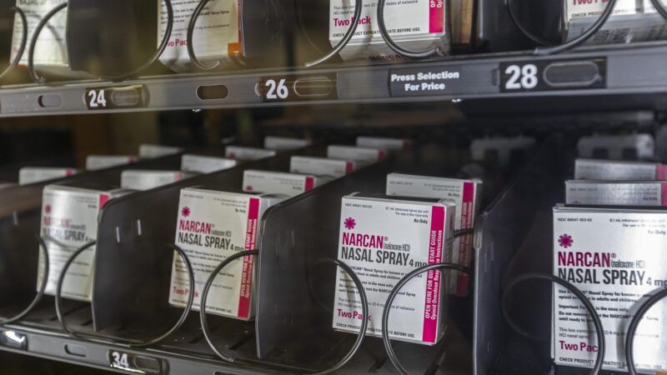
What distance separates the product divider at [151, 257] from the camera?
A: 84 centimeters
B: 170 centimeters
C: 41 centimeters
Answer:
A
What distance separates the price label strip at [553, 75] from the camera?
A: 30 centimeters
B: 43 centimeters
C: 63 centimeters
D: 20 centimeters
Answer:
C
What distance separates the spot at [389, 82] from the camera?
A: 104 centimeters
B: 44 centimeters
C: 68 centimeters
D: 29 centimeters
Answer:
C
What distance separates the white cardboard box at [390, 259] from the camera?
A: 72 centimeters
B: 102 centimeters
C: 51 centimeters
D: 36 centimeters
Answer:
A
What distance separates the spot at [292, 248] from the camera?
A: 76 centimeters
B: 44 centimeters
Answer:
A
